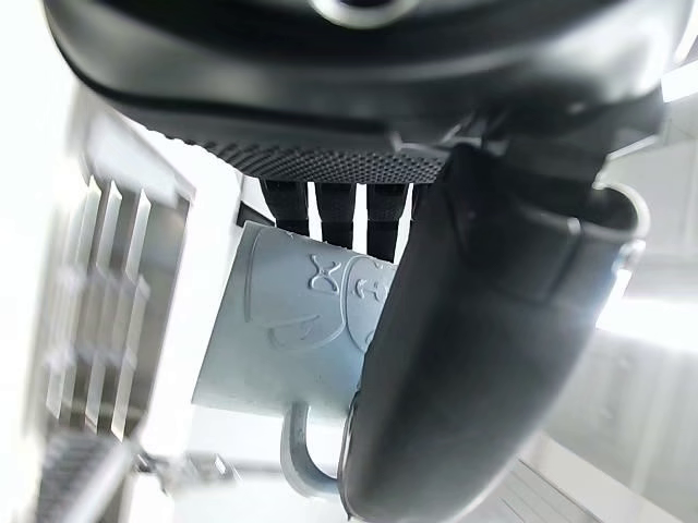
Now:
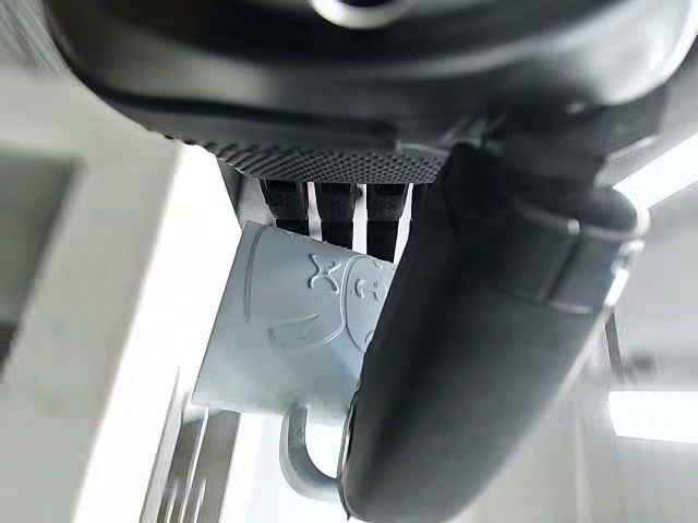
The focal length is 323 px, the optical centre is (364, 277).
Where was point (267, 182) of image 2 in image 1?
on the gripper
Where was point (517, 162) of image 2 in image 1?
on the gripper
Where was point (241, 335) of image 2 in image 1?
moved
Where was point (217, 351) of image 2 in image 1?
moved
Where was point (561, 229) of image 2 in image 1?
on the gripper
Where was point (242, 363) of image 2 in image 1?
moved
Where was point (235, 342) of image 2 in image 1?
moved
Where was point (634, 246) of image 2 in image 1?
on the gripper
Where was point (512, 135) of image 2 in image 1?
on the gripper
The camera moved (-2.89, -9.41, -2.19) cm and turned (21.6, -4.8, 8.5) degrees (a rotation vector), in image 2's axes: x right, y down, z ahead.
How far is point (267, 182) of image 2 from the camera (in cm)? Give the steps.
In image 1: it moves with the camera, so can't triangulate
Depth by eye ≈ 12.1 cm
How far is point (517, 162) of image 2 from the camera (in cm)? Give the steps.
In image 1: it moves with the camera, so can't triangulate
Depth by eye ≈ 4.4 cm
